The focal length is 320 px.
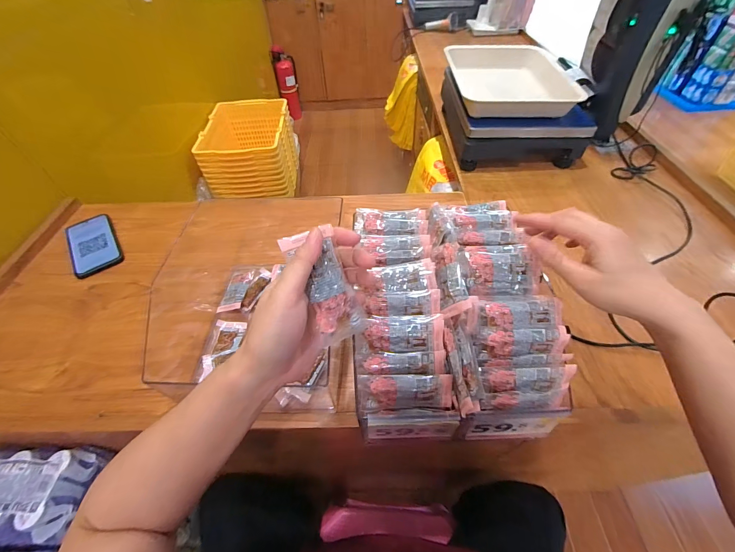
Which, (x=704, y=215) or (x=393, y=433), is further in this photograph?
(x=704, y=215)

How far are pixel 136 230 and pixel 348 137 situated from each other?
6.278 feet

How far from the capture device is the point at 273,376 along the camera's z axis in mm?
231

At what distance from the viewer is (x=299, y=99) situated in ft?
7.898

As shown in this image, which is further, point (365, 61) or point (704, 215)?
point (365, 61)

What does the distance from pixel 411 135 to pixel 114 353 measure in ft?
4.642

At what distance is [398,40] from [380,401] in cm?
207.2

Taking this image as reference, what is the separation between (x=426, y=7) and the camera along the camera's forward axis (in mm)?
1488

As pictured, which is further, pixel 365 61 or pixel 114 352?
pixel 365 61

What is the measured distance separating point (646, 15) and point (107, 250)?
1121 millimetres

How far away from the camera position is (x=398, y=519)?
1.886ft

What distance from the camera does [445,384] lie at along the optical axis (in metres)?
0.310

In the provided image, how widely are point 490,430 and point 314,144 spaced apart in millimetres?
2242

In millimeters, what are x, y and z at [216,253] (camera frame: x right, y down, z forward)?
(-287, -42, 605)

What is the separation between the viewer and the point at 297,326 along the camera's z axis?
22.4 cm

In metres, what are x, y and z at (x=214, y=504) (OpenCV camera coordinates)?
(-0.267, 0.400, 0.559)

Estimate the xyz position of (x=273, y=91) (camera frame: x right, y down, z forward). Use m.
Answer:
(-0.680, -1.335, 2.311)

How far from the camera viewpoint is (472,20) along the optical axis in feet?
4.731

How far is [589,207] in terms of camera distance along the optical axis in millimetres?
648

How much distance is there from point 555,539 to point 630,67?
0.920 m

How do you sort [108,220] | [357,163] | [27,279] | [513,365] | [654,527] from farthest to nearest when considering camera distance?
[357,163] > [654,527] > [108,220] > [27,279] > [513,365]

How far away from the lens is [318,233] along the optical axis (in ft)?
0.779

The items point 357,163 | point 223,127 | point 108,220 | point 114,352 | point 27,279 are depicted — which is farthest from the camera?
point 357,163
